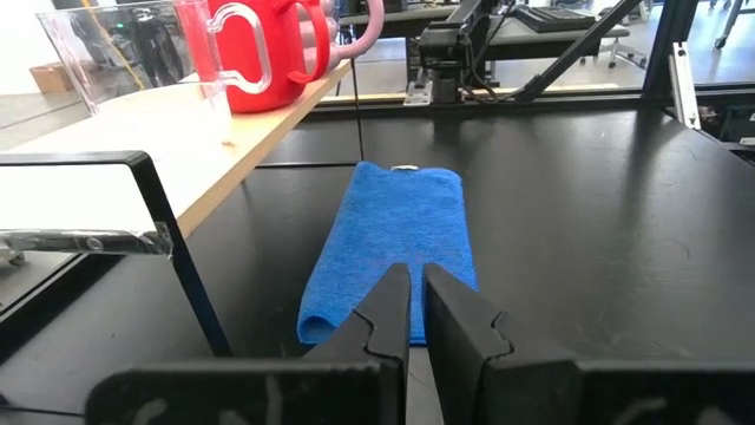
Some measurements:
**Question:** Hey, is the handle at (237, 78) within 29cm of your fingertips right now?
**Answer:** yes

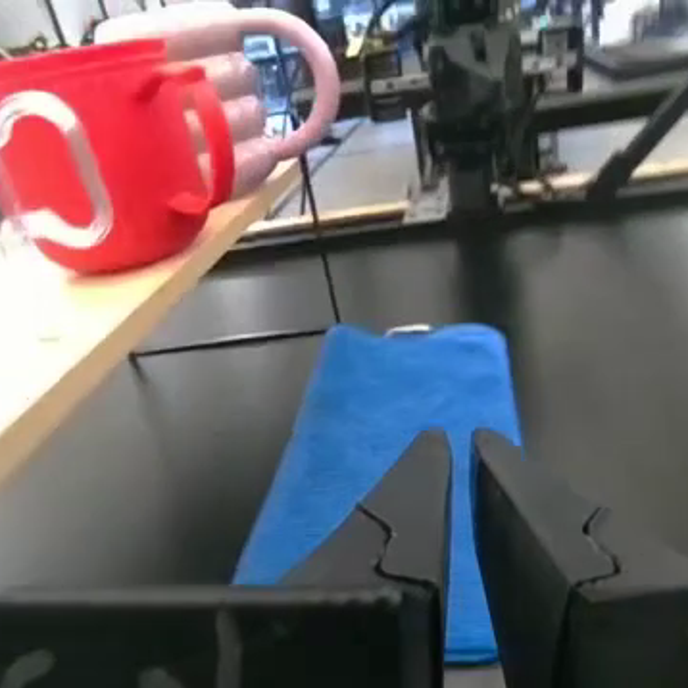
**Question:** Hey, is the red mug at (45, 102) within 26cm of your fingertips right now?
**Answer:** yes

